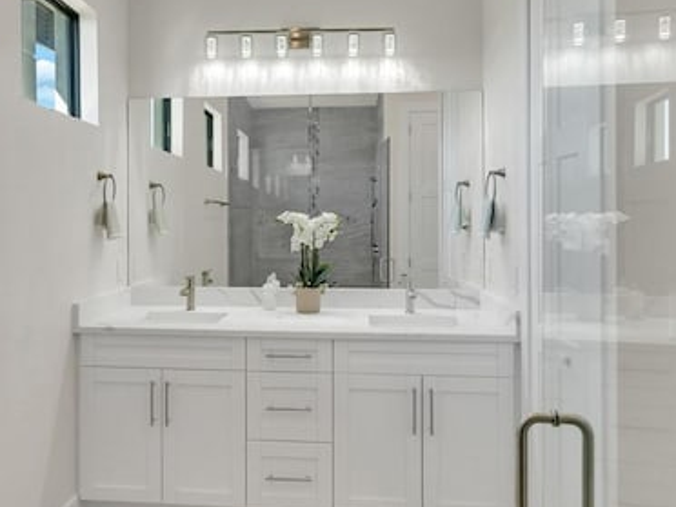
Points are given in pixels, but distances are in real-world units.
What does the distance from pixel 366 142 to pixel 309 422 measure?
1.51 m

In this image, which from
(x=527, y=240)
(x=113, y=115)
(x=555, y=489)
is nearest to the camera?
(x=555, y=489)

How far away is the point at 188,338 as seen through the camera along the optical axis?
2954 mm

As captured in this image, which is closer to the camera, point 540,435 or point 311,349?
point 540,435

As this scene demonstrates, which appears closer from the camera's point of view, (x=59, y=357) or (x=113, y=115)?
(x=59, y=357)

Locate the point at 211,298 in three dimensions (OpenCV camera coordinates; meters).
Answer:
(-0.69, 0.25, 3.67)

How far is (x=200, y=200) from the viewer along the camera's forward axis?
3681 mm

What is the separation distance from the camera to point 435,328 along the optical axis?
3082 millimetres

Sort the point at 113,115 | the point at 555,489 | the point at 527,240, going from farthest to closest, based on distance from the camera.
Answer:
the point at 113,115 > the point at 527,240 > the point at 555,489

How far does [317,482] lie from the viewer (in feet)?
9.75

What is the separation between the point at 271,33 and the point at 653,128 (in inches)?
121

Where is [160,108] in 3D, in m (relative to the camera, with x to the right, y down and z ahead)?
(-0.97, -0.80, 3.60)

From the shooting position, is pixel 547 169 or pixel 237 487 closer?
pixel 547 169

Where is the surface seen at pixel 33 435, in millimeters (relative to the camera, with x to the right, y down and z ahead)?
(-1154, 690, 2491)

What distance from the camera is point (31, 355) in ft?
8.04

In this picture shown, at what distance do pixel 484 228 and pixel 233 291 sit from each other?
1.35 metres

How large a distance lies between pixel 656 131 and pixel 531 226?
76.8 inches

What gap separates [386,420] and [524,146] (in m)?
1.27

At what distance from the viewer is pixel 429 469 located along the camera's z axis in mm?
2966

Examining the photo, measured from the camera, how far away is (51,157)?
2.57m

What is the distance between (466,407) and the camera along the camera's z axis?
2961mm

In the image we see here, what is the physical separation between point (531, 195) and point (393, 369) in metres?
0.92

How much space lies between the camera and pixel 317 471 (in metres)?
2.97
